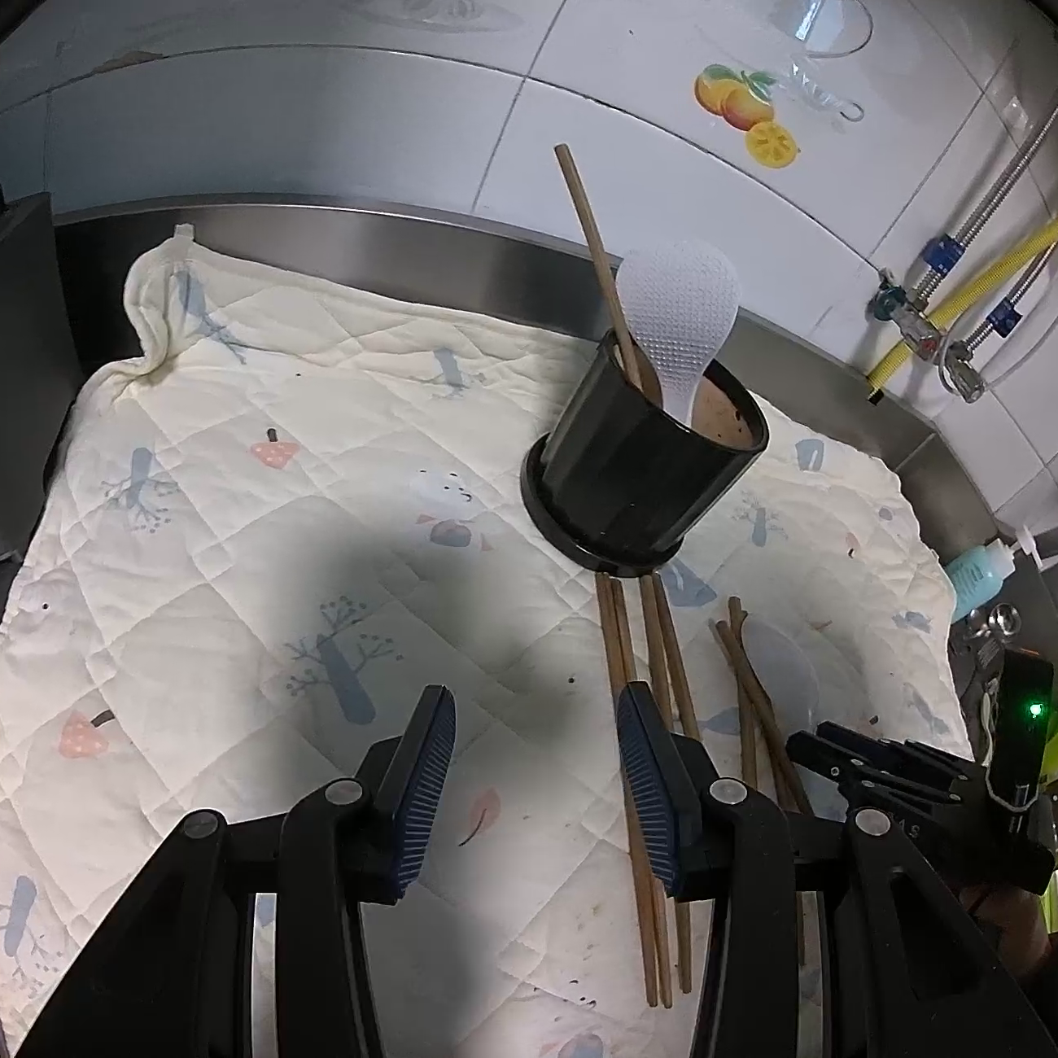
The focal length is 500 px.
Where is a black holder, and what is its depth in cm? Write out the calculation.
Pixel: (622, 479)
Edge pixels: (564, 408), (711, 505)
Span in pixels = √((711 − 564)² + (505 − 408)²) = 176 px
Real span ≈ 9.4 cm
Distance from the camera = focal length × real span / span in pixels = 500 × 9.4 / 176 = 26.7 cm
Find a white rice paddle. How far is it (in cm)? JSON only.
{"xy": [681, 291], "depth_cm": 24.0}
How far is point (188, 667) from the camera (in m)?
0.179
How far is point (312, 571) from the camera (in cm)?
22.8
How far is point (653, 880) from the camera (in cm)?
19.9
